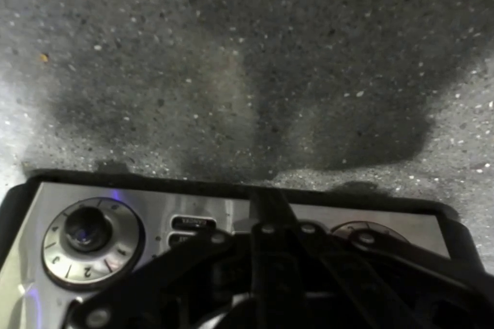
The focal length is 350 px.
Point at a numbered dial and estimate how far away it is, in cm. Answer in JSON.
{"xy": [92, 241], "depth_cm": 17.3}
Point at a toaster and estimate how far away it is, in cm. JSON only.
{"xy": [160, 208], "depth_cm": 20.0}
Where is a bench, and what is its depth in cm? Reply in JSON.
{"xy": [189, 96], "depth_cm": 16.2}
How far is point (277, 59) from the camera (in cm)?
14.3
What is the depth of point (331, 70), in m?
0.14
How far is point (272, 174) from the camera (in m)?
0.20
